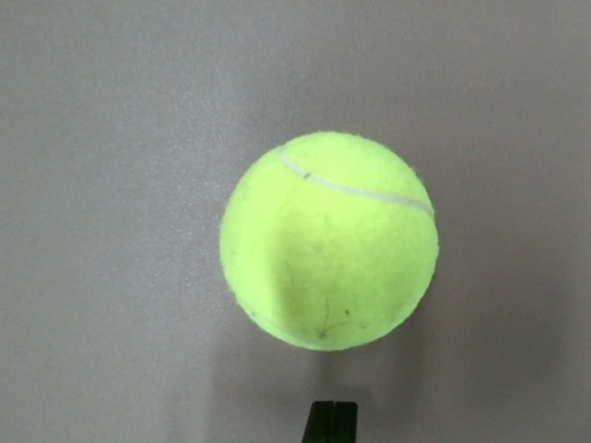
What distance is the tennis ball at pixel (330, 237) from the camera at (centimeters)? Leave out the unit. 12.6
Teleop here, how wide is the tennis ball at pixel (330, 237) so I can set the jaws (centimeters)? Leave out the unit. 6.5
